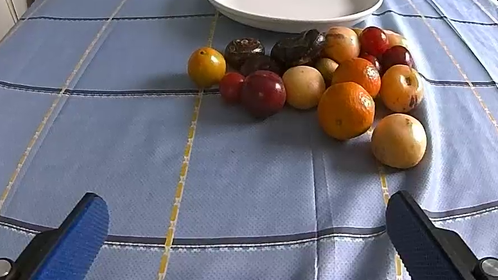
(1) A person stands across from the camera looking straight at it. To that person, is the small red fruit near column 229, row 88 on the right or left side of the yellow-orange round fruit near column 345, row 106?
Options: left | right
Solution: right
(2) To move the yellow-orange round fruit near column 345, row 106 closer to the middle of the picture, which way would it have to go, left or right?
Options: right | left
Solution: left
